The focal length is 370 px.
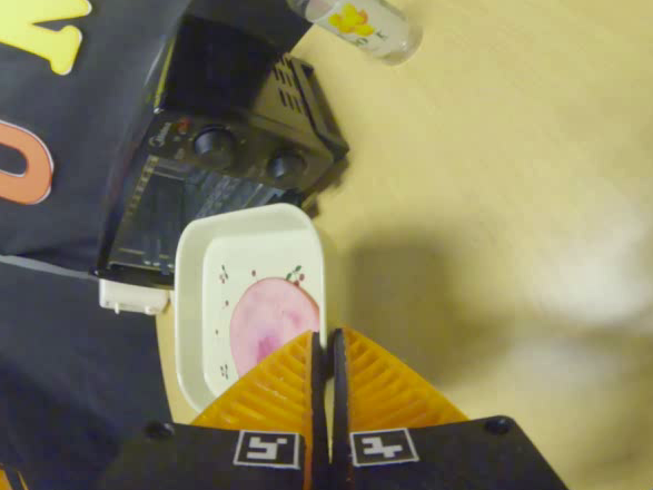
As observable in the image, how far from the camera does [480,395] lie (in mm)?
210

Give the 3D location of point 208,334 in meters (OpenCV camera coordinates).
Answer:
(-0.083, 0.075, 0.239)

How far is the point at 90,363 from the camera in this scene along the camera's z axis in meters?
0.76

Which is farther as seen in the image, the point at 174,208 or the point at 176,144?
the point at 174,208

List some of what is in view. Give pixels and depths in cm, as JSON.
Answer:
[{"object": "white dish", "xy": [244, 299], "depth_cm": 21.1}]

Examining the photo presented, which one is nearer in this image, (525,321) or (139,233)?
(525,321)

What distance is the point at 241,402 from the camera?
99 millimetres

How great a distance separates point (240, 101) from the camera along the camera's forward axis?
0.888 feet

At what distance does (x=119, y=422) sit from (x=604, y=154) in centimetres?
136.5

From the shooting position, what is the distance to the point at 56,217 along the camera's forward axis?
30.53 inches

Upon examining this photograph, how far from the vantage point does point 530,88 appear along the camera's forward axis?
20.4 cm

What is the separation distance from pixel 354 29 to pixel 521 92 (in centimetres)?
15.8

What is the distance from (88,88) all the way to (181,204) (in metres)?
0.35

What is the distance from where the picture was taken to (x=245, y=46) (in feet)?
1.15

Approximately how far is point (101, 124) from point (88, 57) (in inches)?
6.94

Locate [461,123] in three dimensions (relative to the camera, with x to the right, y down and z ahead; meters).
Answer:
(0.107, -0.106, 0.250)

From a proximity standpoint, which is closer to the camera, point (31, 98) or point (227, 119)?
point (227, 119)

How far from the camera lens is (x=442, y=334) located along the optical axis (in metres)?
0.24
